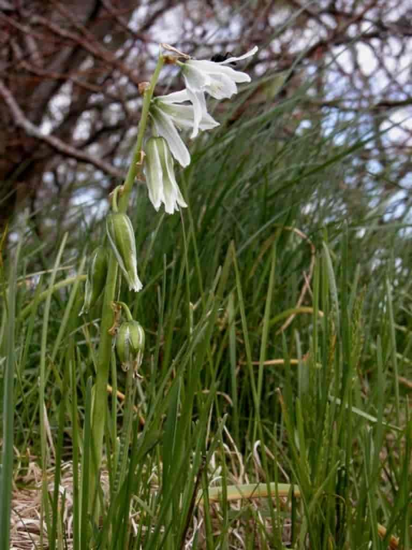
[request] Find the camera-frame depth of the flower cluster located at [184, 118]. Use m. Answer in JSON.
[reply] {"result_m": 0.415}
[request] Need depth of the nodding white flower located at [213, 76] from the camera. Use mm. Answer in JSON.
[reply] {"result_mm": 418}
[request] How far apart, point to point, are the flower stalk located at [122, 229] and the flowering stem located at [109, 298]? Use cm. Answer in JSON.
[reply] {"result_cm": 2.6}
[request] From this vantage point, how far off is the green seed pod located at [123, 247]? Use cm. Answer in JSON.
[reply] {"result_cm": 39.7}
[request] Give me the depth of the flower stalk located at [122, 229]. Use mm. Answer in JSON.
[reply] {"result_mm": 398}
